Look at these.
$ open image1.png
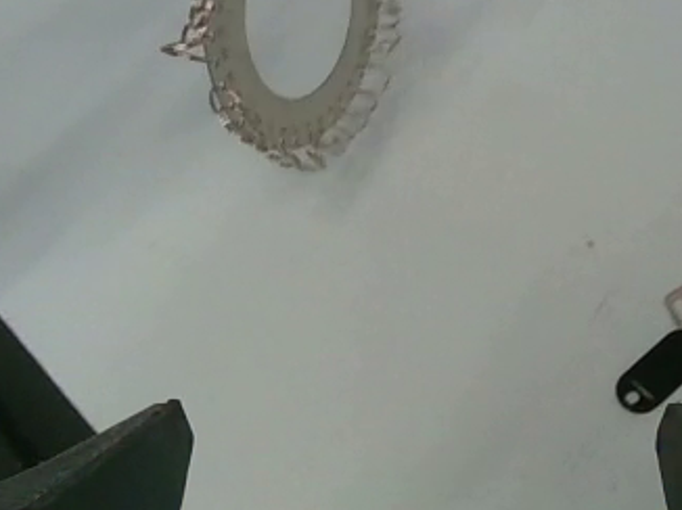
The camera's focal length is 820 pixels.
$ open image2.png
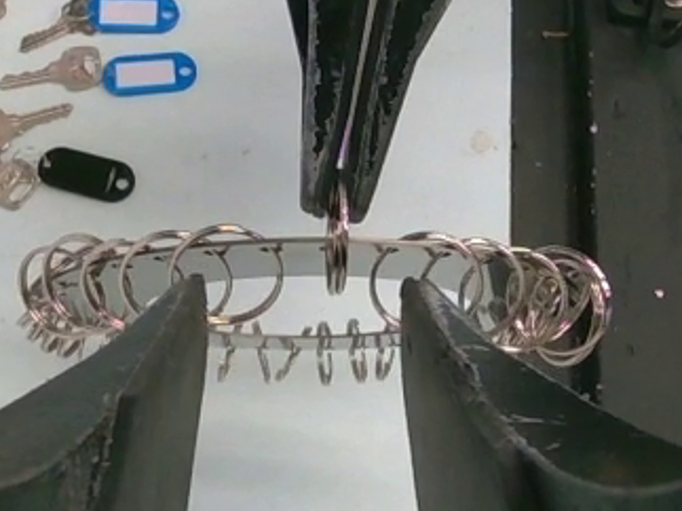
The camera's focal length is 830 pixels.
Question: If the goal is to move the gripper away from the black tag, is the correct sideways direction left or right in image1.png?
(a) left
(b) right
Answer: (a) left

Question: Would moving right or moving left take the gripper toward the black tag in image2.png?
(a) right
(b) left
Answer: (b) left

